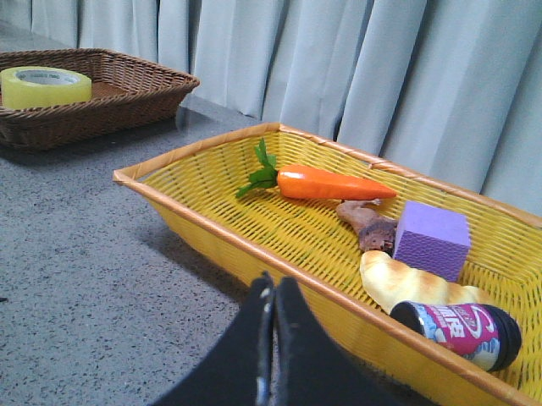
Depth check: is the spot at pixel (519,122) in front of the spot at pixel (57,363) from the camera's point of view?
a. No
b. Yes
a.
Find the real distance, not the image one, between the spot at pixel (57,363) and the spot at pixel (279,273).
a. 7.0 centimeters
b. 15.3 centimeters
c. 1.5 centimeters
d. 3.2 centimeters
b.
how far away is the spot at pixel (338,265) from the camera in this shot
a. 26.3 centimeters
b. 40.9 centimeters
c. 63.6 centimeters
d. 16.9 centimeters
b.
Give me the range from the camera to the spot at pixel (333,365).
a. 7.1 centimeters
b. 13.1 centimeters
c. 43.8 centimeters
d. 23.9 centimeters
a.
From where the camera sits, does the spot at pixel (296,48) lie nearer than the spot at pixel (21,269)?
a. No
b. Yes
a.
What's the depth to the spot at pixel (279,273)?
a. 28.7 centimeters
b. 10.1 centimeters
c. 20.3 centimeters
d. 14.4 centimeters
a.
